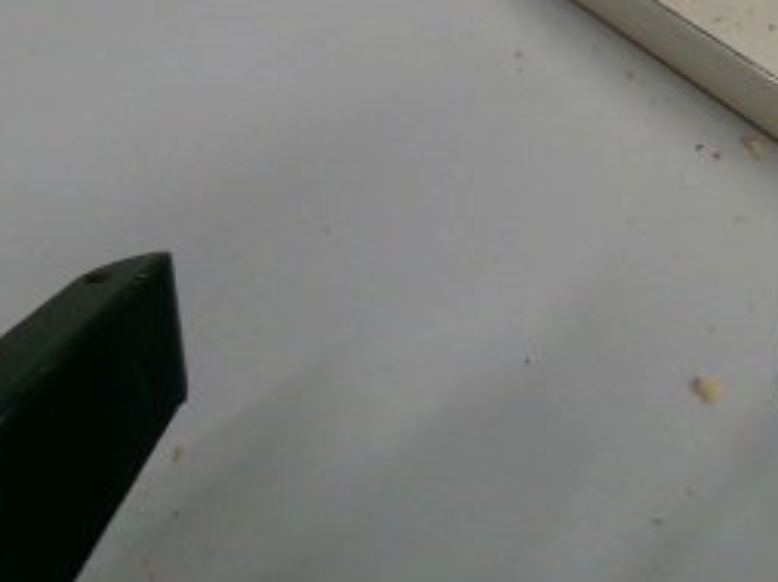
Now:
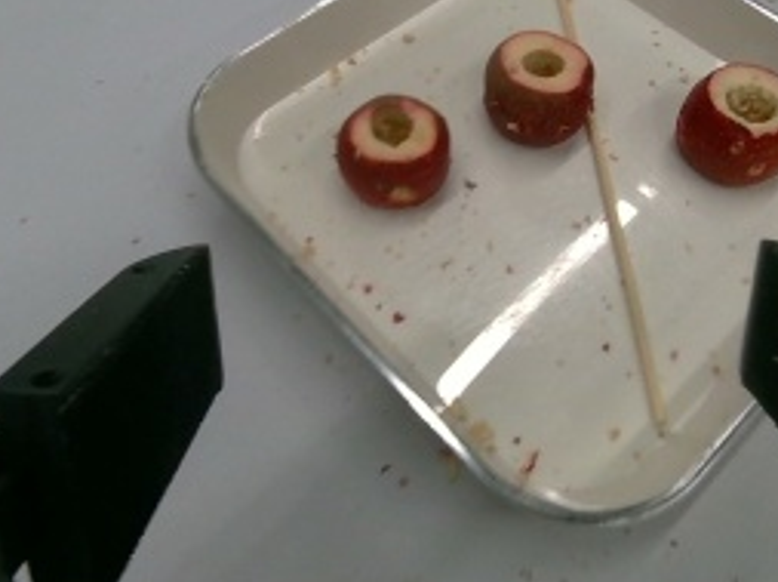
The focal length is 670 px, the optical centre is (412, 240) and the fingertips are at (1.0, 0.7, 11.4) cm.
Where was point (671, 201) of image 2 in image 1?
out of view
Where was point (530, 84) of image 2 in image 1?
out of view
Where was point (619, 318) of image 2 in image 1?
out of view
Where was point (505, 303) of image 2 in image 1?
[776, 47]
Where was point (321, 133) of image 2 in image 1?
out of view
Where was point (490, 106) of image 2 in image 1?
out of view
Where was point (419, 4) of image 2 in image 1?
out of view
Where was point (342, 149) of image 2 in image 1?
out of view
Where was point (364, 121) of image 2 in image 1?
out of view
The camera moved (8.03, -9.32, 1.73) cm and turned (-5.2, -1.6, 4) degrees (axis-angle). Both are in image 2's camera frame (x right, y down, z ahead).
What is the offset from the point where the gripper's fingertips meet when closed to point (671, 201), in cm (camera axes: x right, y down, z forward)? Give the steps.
Same point in image 1: out of view, so can't triangulate
Depth ≈ 17.6 cm
Right of the camera = (x - centre x) * depth / focal length = (671 - 412) * 17.6 / 670 = 6.8 cm
Down from the camera = (y - centre y) * depth / focal length = (201 - 240) * 17.6 / 670 = -1.0 cm
Offset = (right, down, depth) - fingertips = (6.8, -1.0, 17.6) - (1.0, 0.7, 11.4) = (5.8, -1.7, 6.2) cm
If I closed now, would that point be between the fingertips? no
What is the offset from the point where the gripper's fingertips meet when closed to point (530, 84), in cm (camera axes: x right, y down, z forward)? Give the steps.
Same point in image 1: out of view, so can't triangulate
Depth ≈ 16.8 cm
Right of the camera = (x - centre x) * depth / focal length = (530 - 412) * 16.8 / 670 = 3.0 cm
Down from the camera = (y - centre y) * depth / focal length = (84 - 240) * 16.8 / 670 = -3.9 cm
Offset = (right, down, depth) - fingertips = (3.0, -3.9, 16.8) - (1.0, 0.7, 11.4) = (2.0, -4.6, 5.4) cm
If I closed now, would that point be between the fingertips? no
